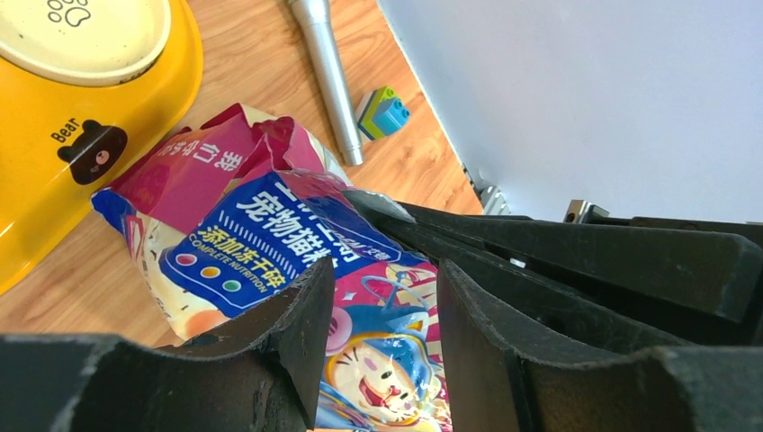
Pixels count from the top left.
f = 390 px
Question: Which one is less far from the gripper tips: the cream paw-print bowl near [85, 42] or the silver metal handle near [327, 71]?
Answer: The cream paw-print bowl.

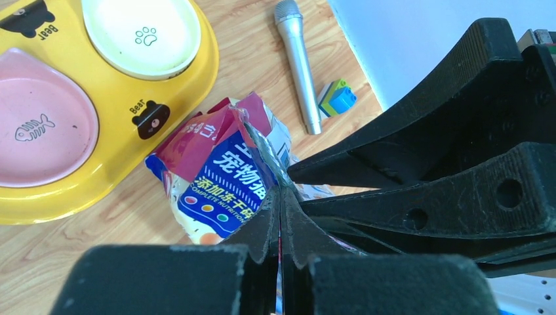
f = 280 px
Question: Which one is less far from the gripper tips: the pink bowl near [49, 119] or the silver microphone near [288, 18]?
Answer: The pink bowl.

